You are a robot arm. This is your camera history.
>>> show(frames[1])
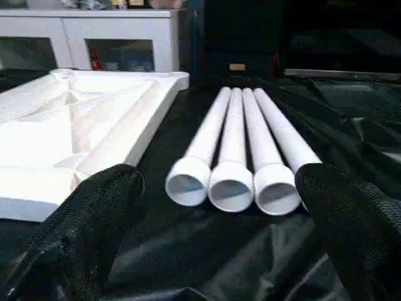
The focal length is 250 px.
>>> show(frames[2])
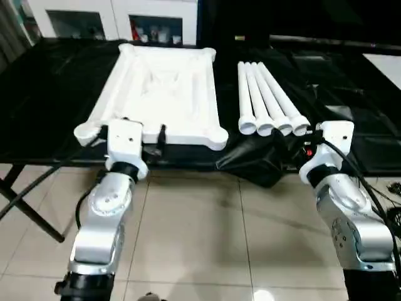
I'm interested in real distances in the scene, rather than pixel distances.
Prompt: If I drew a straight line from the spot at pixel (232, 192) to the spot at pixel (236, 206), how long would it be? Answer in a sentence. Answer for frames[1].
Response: They're about 0.7in apart.

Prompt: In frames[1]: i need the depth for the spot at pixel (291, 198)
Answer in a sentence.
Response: The depth is 12.7in.

